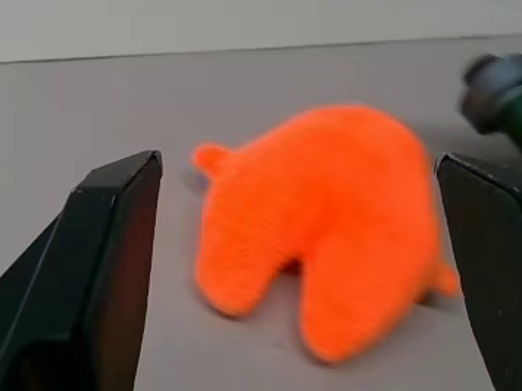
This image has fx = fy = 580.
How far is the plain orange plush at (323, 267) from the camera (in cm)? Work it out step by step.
Actual size ≈ 9.3 cm
Endpoints: (290, 118), (344, 360)
Size in pixels = √((344 - 290)² + (360 - 118)²) = 248 px
Depth = focal length × actual size / size in pixels = 580 × 9.3 / 248 = 21.8 cm
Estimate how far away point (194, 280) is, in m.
0.21
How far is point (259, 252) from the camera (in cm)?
20.8
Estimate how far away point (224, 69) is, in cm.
30.7
